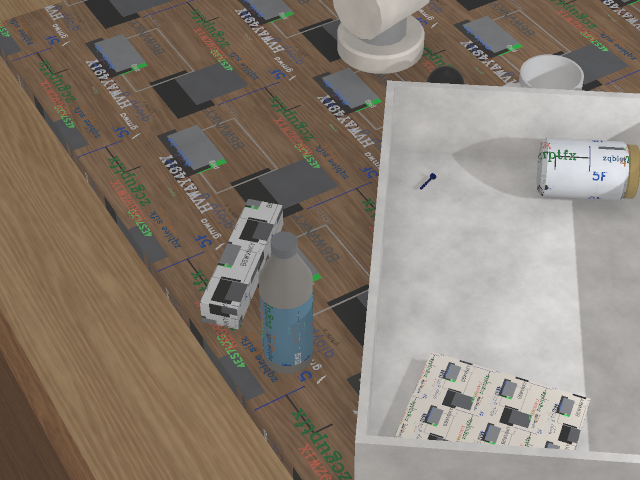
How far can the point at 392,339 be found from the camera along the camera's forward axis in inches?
60.76

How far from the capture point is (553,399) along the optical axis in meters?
1.46

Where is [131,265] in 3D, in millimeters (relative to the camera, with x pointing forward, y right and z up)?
(2888, -432, -58)

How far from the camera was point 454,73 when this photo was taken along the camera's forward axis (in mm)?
1830

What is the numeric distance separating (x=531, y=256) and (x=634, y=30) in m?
0.54

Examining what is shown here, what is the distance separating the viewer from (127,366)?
8.792ft

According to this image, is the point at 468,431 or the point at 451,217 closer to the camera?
the point at 468,431

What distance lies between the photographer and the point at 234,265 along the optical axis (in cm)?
158.5

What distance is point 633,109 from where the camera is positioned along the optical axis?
1.70 meters

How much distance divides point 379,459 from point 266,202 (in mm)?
470

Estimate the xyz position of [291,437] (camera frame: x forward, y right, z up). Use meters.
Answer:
(1.445, -0.033, -0.226)

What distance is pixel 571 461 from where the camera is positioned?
128.2 centimetres

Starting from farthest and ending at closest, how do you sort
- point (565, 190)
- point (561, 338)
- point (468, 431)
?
point (565, 190) → point (561, 338) → point (468, 431)

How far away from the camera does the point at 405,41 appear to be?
1917mm

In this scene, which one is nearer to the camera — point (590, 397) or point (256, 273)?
point (590, 397)

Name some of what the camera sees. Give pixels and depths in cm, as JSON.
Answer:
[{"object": "bottle", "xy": [286, 307], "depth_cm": 142.6}, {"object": "book", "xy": [490, 408], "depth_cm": 145.2}]

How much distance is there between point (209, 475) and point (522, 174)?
1.05m

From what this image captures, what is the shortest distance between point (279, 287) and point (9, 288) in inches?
61.97
